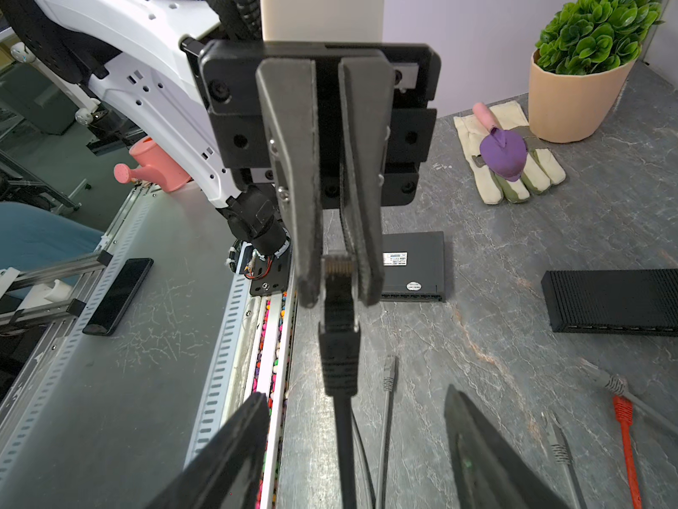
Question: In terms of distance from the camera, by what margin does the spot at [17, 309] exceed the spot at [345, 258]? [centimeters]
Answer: ~63.2 cm

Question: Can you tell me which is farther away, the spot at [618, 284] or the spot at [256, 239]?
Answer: The spot at [256, 239]

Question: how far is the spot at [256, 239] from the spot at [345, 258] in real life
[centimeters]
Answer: ~44.0 cm

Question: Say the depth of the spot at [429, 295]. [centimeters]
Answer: ~39.4 cm

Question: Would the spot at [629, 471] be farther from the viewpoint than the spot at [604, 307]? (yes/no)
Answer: No

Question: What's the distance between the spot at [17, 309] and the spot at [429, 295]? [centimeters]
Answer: ~93.7 cm

